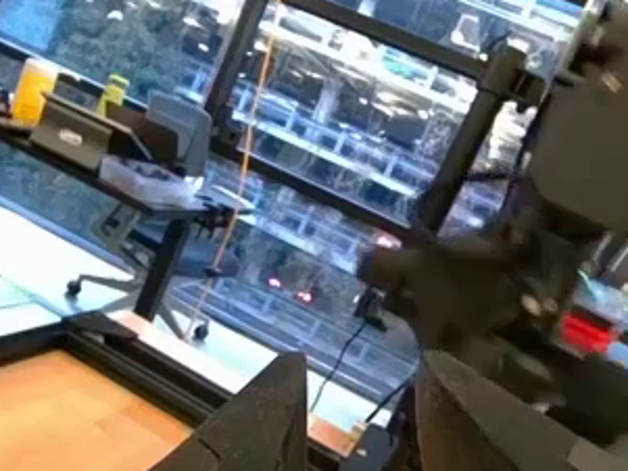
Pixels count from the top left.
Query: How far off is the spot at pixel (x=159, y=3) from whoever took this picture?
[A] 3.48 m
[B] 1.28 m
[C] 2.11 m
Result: [A]
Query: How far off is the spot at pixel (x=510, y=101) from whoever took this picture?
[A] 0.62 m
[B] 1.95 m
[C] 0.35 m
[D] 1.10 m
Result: [D]
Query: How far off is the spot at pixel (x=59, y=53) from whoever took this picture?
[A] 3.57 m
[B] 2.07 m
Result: [A]
